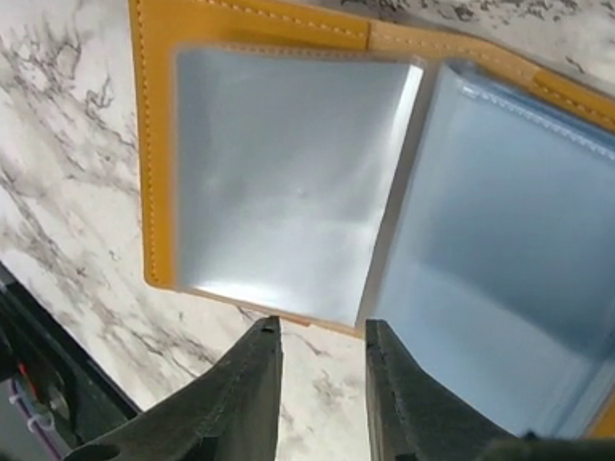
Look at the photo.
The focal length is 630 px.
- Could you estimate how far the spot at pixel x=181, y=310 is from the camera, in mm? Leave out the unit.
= 310
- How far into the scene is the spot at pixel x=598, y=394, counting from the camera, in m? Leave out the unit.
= 0.143
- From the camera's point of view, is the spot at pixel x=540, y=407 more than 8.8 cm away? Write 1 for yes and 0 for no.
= 1
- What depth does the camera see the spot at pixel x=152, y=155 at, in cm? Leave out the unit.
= 18.0
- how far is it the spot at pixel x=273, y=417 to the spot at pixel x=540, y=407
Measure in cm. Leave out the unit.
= 7.0
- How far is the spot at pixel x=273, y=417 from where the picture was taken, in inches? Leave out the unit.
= 5.2
